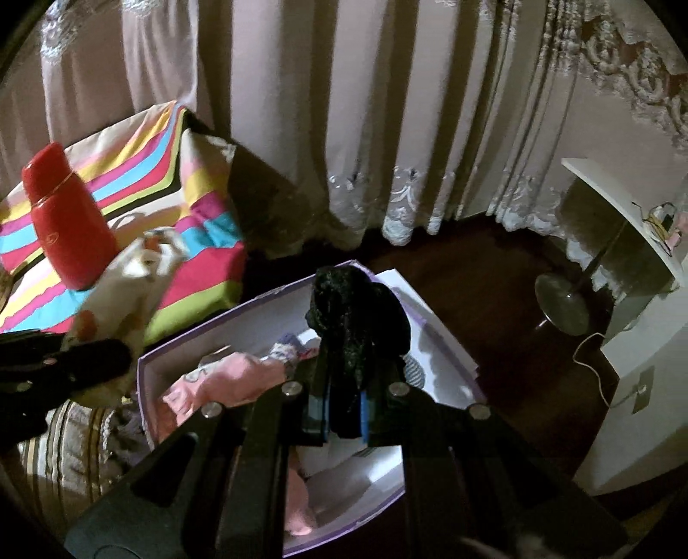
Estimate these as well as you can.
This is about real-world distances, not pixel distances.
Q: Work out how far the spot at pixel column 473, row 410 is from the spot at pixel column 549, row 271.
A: 1698 mm.
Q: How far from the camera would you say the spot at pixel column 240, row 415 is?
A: 66 mm.
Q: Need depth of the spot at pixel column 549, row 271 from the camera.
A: 1274 mm.
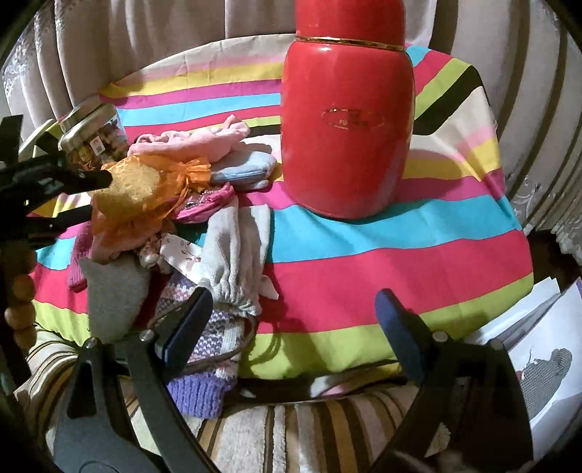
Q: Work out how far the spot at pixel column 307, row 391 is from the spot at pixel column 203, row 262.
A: 128 mm.
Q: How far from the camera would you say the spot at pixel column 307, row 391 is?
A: 141 mm.
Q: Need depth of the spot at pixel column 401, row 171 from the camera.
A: 194 mm.
